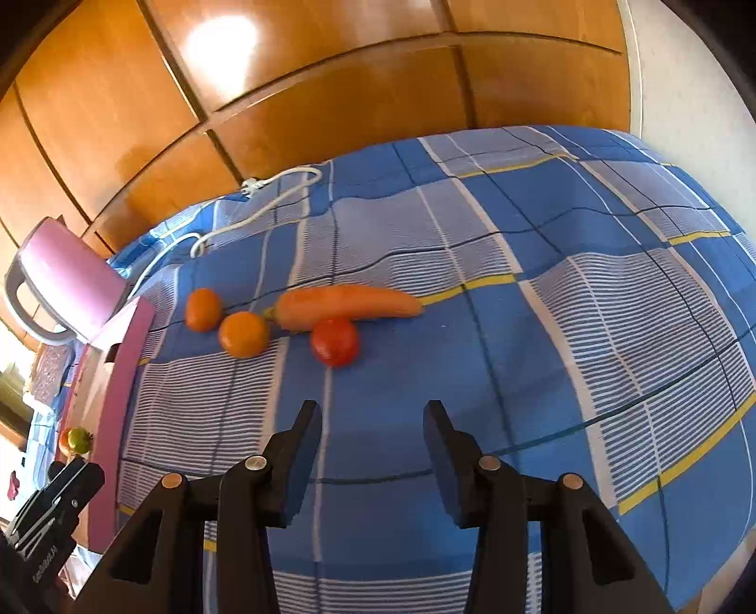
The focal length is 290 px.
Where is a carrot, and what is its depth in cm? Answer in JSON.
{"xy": [300, 308], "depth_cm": 18.4}
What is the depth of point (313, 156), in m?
0.391
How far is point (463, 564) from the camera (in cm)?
8.7
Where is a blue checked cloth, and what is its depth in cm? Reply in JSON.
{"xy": [586, 288], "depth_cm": 14.6}
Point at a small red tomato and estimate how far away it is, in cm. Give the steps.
Position in the image: (334, 342)
Opposite edges: (310, 342), (358, 342)
Size in the image = 358 - 310 = 48 px
Real size ≈ 2.9 cm
Distance = focal length × real size / size in the image = 290 × 2.9 / 48 = 17.5 cm
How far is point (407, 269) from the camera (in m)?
0.206
